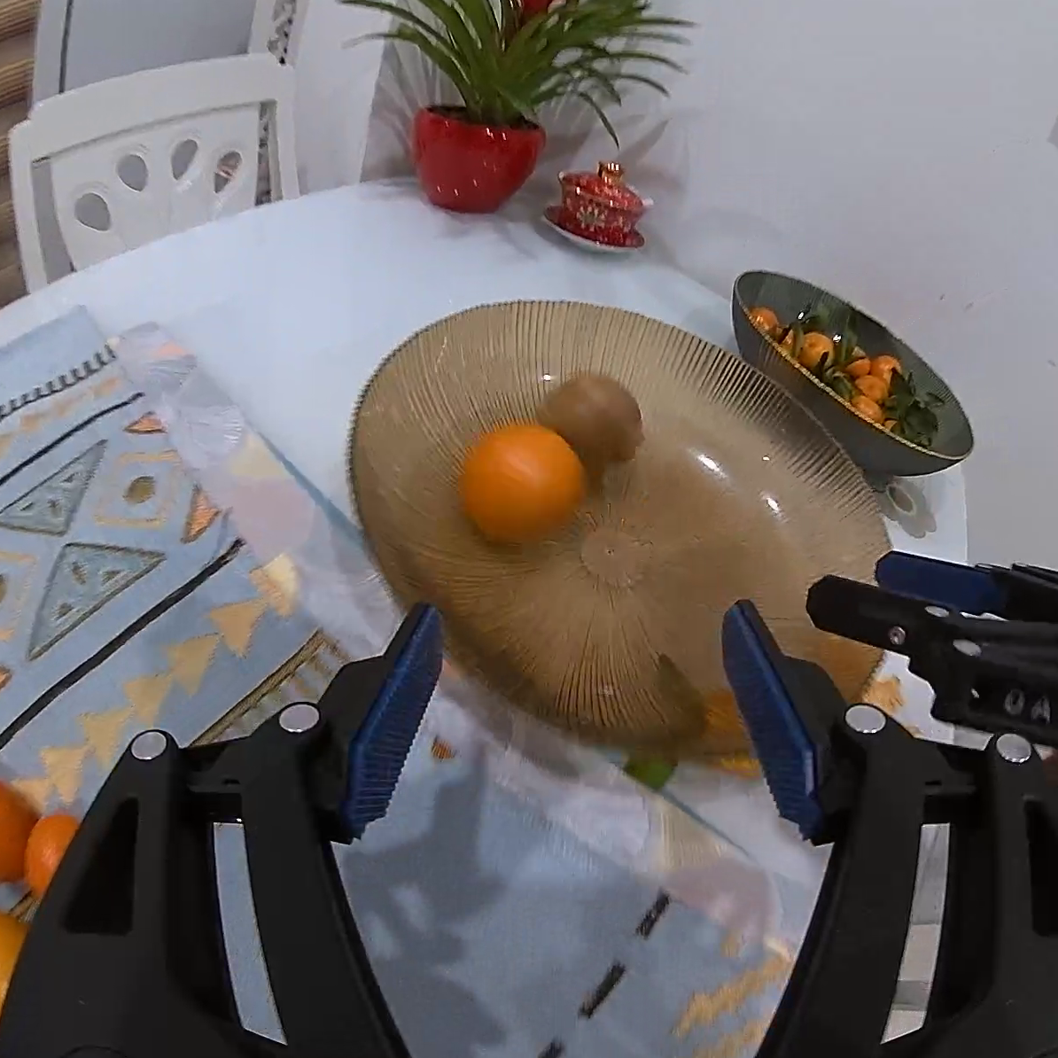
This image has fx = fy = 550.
How does the orange @ (522,481) compare with the bowl @ (876,449) in distance from the camera? Answer closer or farther.
=> closer
Is the orange @ (522,481) thinner than 0.1 m in width? (Y/N)
=> Y
Direction check: does moving the bowl @ (876,449) to the orange @ (522,481) mean going left or right in the image?
=> left
